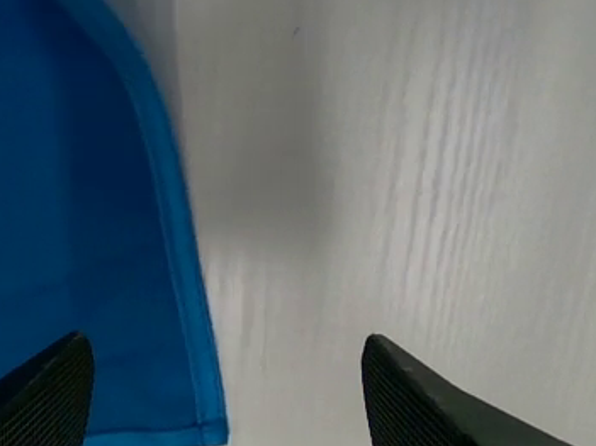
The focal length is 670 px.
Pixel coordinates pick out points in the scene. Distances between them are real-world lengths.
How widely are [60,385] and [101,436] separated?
99 millimetres

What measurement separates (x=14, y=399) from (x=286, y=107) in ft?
0.347

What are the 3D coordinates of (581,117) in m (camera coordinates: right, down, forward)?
(0.073, -0.027, 0.181)

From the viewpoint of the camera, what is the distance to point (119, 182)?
0.593 ft

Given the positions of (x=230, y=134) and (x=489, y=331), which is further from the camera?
(x=489, y=331)

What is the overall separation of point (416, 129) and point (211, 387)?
98mm

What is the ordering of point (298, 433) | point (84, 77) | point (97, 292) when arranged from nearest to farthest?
1. point (84, 77)
2. point (97, 292)
3. point (298, 433)

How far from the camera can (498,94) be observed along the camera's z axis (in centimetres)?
17.8

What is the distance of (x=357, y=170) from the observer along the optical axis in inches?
7.23

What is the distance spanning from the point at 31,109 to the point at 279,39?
2.67 inches

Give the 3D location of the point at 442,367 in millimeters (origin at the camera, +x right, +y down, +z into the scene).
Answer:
(44, 44, 205)

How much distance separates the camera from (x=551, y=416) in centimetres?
21.2

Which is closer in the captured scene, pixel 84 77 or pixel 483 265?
pixel 84 77

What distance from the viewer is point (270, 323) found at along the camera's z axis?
19.8cm

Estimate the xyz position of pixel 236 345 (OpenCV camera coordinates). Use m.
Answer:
(-0.019, 0.037, 0.200)

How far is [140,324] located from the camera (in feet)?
0.638

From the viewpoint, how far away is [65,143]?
0.580 feet

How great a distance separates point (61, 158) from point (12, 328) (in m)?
0.057

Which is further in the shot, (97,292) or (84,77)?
(97,292)

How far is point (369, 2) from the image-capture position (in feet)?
0.558

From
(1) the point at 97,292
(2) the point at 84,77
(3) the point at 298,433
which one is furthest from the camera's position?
(3) the point at 298,433

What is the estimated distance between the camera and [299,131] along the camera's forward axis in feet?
0.589

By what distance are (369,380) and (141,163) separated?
0.083m
